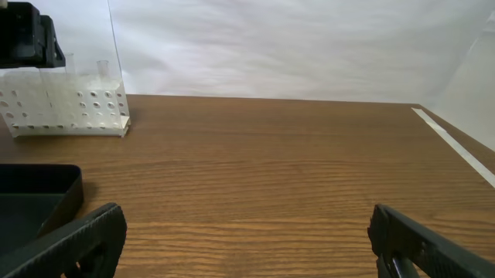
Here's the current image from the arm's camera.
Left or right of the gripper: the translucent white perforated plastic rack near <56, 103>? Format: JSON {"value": "left"}
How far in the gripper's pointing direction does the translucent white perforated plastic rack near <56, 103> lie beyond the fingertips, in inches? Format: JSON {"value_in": 11.2}
